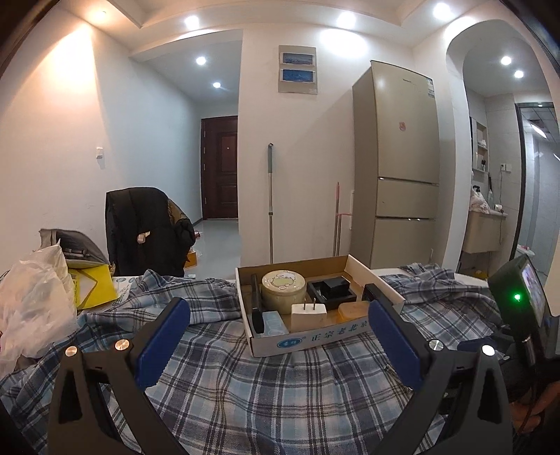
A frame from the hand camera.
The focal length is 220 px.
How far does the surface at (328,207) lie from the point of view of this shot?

around 172.2 cm

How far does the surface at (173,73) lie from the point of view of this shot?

around 206.6 cm

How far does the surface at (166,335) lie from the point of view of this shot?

around 7.8 cm

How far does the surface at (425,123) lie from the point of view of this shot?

around 105.7 cm

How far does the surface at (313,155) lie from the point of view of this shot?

around 161.4 cm

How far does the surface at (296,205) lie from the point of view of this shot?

around 171.7 cm

